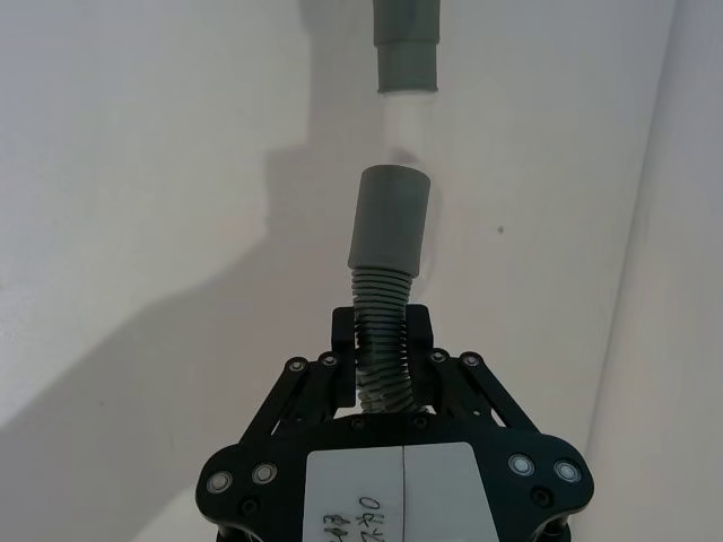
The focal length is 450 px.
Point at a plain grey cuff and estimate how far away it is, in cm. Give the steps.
Location: (392, 220)
Endpoints: (383, 268), (398, 166)
Size in pixels = √((398 - 383)² + (268 - 166)²) = 103 px
True size ≈ 4.0 cm
Distance from the camera = focal length × true size / size in pixels = 450 × 4.0 / 103 = 17.5 cm
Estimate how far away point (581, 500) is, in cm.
9.7
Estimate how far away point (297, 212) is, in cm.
22.7
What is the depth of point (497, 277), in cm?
28.5
